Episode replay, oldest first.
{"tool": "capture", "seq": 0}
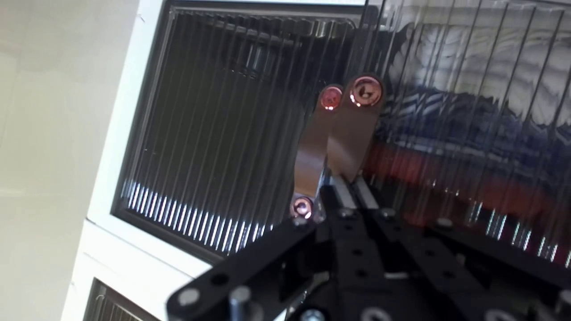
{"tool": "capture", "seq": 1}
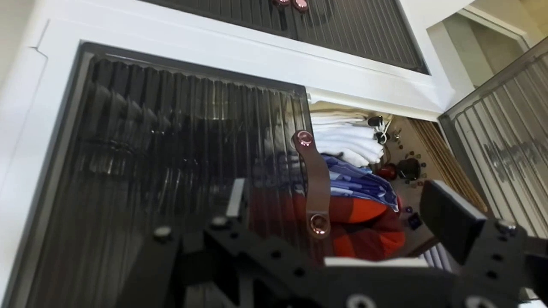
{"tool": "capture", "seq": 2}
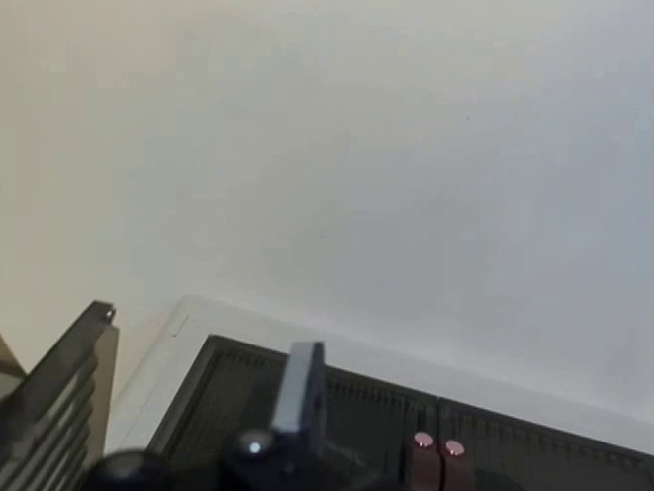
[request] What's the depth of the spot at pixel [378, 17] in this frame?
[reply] approx. 526 mm
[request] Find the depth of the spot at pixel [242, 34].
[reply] approx. 546 mm
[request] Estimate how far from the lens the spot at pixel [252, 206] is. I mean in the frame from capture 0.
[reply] approx. 258 mm
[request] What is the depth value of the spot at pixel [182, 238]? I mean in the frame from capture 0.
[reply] approx. 280 mm
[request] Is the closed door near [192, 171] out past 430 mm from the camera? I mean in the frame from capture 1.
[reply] no
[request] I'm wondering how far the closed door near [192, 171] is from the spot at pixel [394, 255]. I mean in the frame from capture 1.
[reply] approx. 252 mm
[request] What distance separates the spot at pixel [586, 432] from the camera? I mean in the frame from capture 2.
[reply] approx. 599 mm
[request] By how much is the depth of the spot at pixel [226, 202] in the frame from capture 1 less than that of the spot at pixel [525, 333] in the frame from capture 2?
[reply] 359 mm
